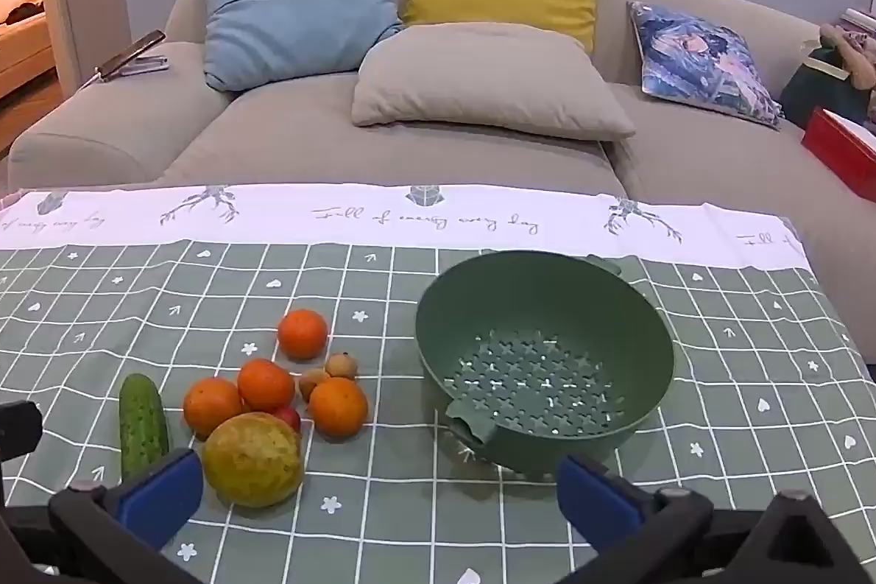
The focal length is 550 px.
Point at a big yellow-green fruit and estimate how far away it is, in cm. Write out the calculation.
Position in the image: (252, 467)
Edge pixels: (243, 414), (260, 508)
Size in the image = √((260 − 243)² + (508 − 414)²) = 96 px
Actual size ≈ 6.2 cm
Depth = focal length × actual size ÷ size in the image = 550 × 6.2 ÷ 96 = 35.5 cm
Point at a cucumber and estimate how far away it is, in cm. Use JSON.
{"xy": [142, 414], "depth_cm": 38.1}
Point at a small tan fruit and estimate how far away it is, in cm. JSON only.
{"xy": [343, 364], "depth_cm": 43.7}
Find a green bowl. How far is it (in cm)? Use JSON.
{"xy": [547, 357], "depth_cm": 46.4}
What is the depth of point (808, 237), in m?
0.67
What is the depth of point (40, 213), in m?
0.70
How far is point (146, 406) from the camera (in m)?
0.39
